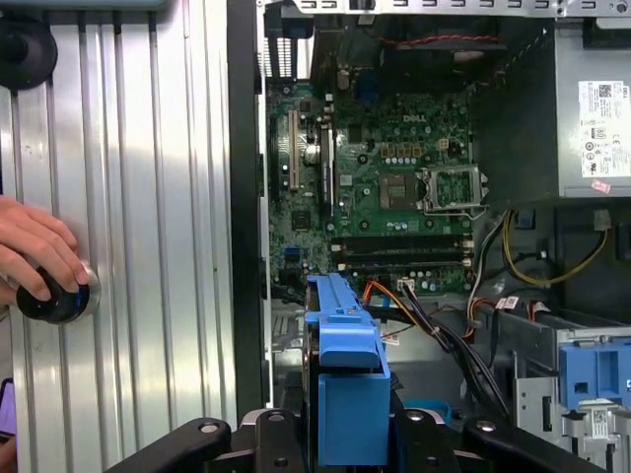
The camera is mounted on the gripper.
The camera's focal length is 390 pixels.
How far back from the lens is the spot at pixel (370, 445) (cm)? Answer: The camera's distance to the spot at pixel (370, 445) comes out to 11.5 cm.
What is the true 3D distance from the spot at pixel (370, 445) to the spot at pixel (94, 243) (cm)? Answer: Measured in 3D, the distance from the spot at pixel (370, 445) to the spot at pixel (94, 243) is 43.4 cm.
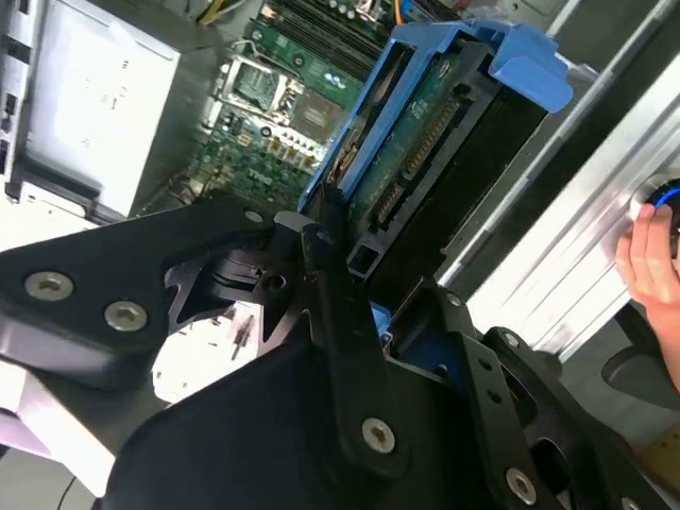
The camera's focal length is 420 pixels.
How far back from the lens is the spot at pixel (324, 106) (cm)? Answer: The camera's distance to the spot at pixel (324, 106) comes out to 40.8 cm.
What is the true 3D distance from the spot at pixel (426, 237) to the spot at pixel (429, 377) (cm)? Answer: Measured in 3D, the distance from the spot at pixel (426, 237) to the spot at pixel (429, 377) is 4.5 cm.
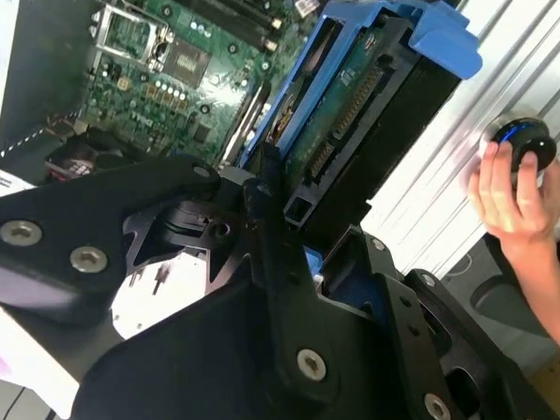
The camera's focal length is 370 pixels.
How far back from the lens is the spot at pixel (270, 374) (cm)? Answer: The camera's distance to the spot at pixel (270, 374) comes out to 6.1 cm.
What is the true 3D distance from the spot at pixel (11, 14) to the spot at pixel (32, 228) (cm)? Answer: Measured in 3D, the distance from the spot at pixel (11, 14) to the spot at pixel (32, 228) is 27.4 cm.
